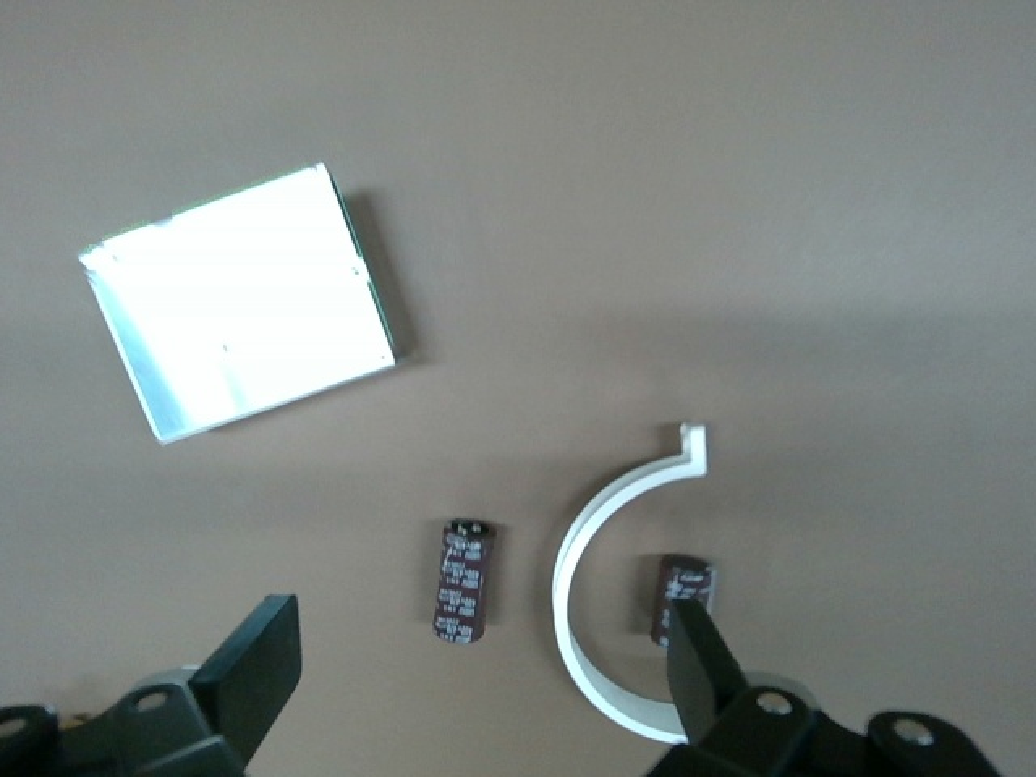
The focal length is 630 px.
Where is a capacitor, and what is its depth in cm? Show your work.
Location: (463, 578)
Opposite edges: (457, 643), (471, 519)
Size in the image = sqrt((471 - 457)^2 + (643 - 519)^2) = 125 px
Real size ≈ 6.7 cm
Distance = focal length * real size / size in the image = 630 * 6.7 / 125 = 33.8 cm
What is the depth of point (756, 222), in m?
0.34
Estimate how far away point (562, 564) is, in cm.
34.2
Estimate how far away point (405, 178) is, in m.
0.33
